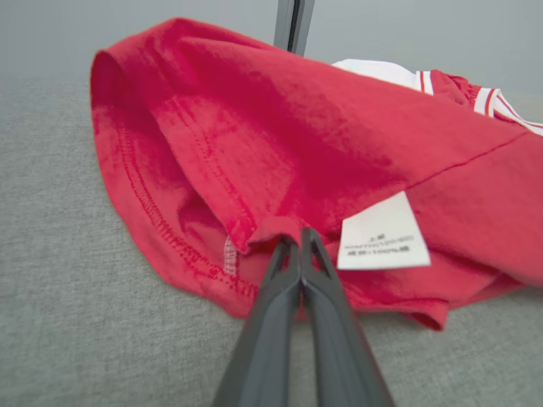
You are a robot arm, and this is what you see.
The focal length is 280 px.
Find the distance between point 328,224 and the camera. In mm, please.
112 mm
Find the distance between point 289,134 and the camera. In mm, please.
130 mm
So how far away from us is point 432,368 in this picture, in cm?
10.6 cm
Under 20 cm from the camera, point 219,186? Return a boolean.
true
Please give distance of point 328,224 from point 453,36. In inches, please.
29.7 in
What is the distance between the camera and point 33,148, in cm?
16.9 cm
